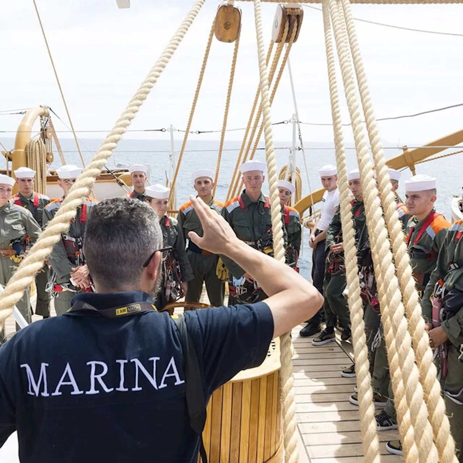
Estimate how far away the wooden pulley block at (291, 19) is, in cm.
295.1
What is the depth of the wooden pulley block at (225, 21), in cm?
313.9
